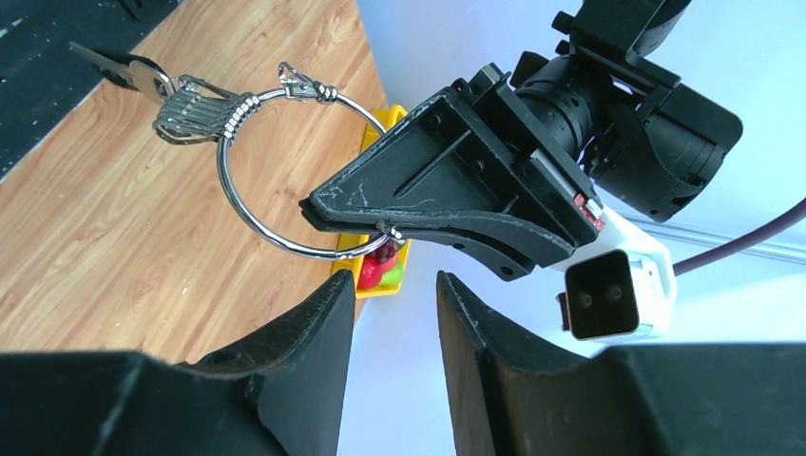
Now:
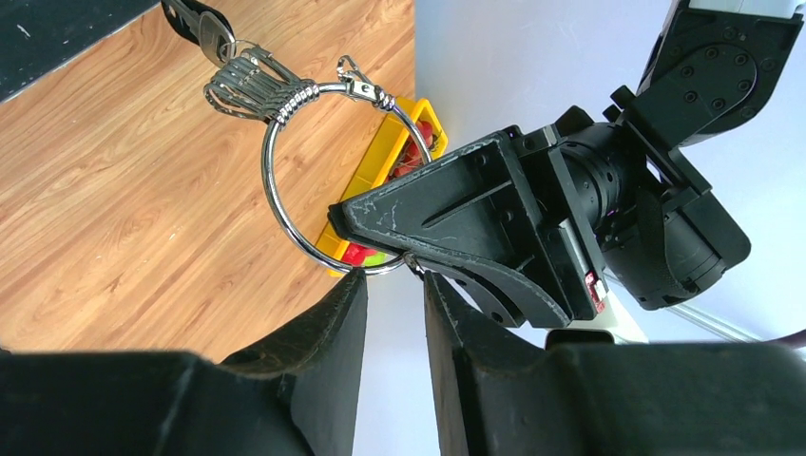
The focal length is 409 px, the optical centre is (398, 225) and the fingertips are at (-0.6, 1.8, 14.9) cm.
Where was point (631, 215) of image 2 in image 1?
[611, 132]
